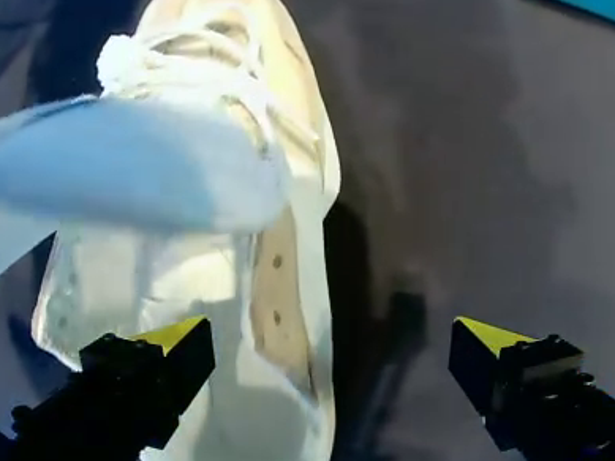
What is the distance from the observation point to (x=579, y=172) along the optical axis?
7.32 inches

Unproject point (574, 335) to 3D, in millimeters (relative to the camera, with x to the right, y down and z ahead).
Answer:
(207, 90, 191)

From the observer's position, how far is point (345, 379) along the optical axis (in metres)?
0.192

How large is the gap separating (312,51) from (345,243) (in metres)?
0.120

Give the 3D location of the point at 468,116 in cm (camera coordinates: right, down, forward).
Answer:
(10.2, -7.2, 18.5)

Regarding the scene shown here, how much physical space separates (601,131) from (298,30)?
25.4cm

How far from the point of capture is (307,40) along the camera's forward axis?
0.602ft

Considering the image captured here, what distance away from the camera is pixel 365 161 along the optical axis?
18.6 centimetres

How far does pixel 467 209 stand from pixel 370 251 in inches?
2.61

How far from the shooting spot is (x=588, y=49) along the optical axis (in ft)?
0.595

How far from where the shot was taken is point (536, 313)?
0.622ft

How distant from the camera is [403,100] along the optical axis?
185 mm

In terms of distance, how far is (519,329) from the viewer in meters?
0.190

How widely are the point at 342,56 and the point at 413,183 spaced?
90 millimetres

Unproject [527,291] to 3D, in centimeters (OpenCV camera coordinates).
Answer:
(14.8, 4.5, 18.9)

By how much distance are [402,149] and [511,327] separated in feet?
0.469

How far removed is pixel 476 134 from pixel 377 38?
0.090 meters

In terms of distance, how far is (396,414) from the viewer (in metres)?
0.192
